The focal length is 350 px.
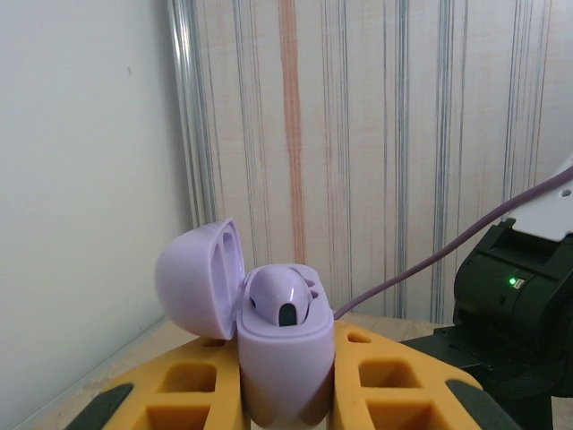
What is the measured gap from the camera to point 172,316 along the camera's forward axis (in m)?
0.072

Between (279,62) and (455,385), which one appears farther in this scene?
(279,62)

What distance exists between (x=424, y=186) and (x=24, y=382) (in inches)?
30.94

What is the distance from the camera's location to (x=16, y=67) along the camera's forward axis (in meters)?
0.534

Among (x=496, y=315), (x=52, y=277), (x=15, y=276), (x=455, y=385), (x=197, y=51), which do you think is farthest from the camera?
(x=197, y=51)

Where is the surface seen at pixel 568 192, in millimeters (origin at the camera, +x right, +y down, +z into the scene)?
(200, -14, 242)

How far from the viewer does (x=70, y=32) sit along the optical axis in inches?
24.09

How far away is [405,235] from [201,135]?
1.705 feet

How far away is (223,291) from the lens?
2.91 inches

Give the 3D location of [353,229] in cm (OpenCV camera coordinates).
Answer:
(15.3, 3.7, 75.9)

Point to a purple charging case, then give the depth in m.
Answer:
(285, 367), 0.063 m

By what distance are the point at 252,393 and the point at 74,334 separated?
721 mm

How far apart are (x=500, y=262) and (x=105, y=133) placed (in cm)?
70.2

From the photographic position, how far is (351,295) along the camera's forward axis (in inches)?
31.15

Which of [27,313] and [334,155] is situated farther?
[334,155]

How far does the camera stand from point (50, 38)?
580 millimetres

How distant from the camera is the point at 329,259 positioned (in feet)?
2.604

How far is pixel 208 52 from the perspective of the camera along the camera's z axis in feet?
2.602
